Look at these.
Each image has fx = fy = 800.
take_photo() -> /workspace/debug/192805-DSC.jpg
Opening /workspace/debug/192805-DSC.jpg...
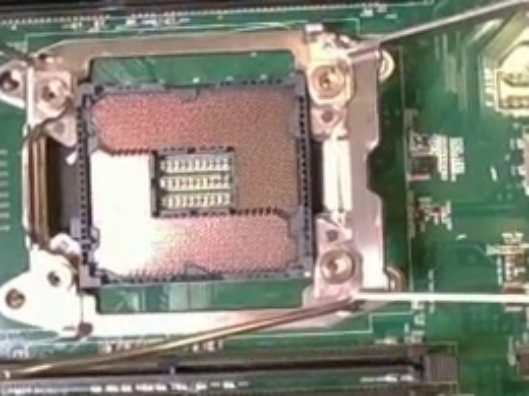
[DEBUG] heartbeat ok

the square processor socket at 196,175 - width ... 5.7 centimeters.
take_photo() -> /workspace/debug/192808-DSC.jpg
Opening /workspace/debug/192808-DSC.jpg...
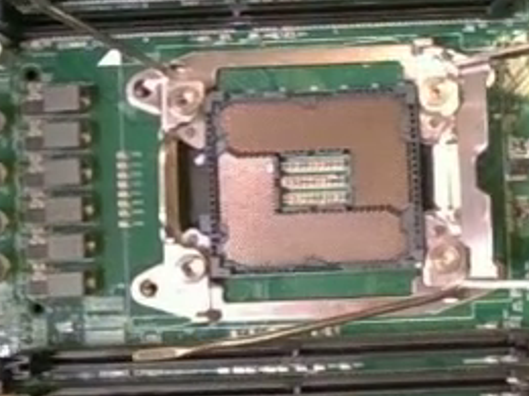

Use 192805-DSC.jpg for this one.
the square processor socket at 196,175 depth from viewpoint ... 20.5 centimeters.
